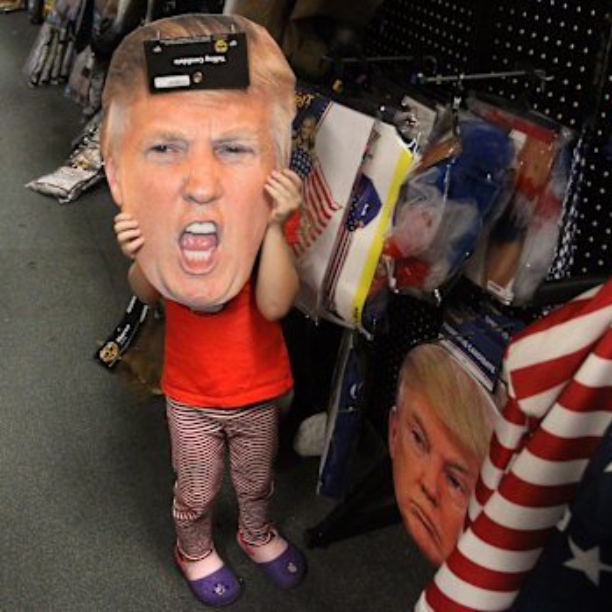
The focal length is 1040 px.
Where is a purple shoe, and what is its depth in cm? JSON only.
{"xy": [214, 586], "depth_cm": 220.2}
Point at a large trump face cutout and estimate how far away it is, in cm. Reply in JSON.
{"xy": [195, 190], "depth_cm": 169.3}
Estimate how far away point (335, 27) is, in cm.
202.9
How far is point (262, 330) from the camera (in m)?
1.920
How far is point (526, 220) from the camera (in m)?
1.698
